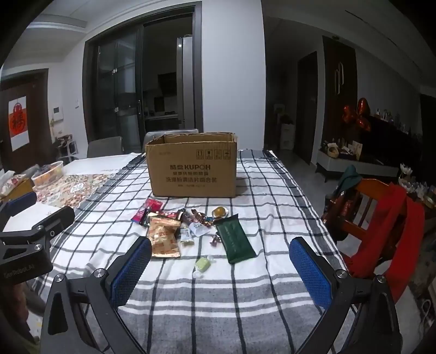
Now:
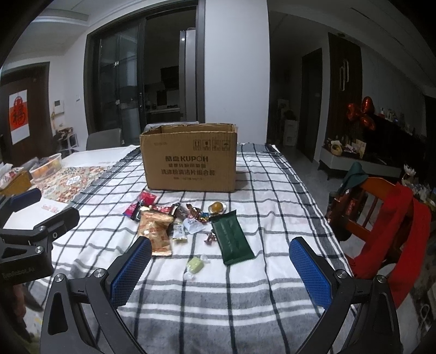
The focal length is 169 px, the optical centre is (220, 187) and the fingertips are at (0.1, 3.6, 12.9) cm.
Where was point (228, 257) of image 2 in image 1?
[232, 256]
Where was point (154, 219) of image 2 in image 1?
[163, 223]
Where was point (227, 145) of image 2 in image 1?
[228, 154]
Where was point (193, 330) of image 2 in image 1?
[203, 322]
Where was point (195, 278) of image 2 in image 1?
[203, 276]
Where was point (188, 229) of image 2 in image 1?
[194, 232]
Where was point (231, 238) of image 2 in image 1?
[234, 240]
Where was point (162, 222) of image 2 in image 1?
[170, 227]
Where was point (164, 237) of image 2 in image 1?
[173, 240]
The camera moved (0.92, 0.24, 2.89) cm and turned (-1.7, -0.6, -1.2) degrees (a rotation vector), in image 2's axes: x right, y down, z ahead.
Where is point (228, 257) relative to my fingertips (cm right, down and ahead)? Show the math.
Match in image 1: (232, 256)
Lens distortion: small
Without the rotation = (232, 256) rotated by (1.7, 0.6, 1.2) degrees = (232, 251)
Disparity in y = 251 - 257 = -6 px, too small to triangulate
Depth by eye ≈ 24.7 cm
Right of the camera ≈ 1.2 cm
Down from the camera ≈ 10.8 cm
From the fingertips = (right, down, depth) - fingertips = (1.2, 10.8, 24.7) - (0.1, 3.6, 12.9) = (1.1, 7.2, 11.8) cm
If I closed now, would that point be between the fingertips? no
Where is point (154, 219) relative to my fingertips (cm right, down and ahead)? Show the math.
Match in image 1: (163, 223)
Lens distortion: small
Without the rotation = (163, 223) rotated by (1.7, 0.6, 1.2) degrees = (165, 217)
Disparity in x = 165 - 154 = 11 px
Pixels from centre = 165 - 220 = -55 px
Depth = (focal length · move right - pixels from centre · move ahead) / disparity = (169 · 0.92 - (-55) · 2.89) / 11 = (155.48 - (-158.95)) / 11 = 314.43 / 11 = 28.6 cm
Right of the camera ≈ -11.9 cm
Down from the camera ≈ 5.6 cm
From the fingertips = (right, down, depth) - fingertips = (-11.9, 5.6, 28.6) - (0.1, 3.6, 12.9) = (-12.0, 2.0, 15.7) cm
If I closed now, would that point be between the fingertips? no
